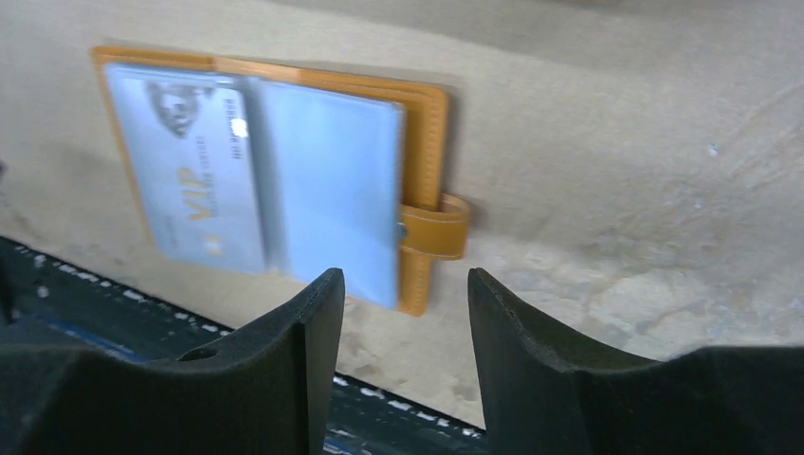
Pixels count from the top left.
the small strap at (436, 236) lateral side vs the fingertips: right
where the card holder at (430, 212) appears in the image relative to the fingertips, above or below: above
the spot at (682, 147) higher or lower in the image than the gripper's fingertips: higher
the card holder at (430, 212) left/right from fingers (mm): right: 10
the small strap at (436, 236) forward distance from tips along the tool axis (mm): 20
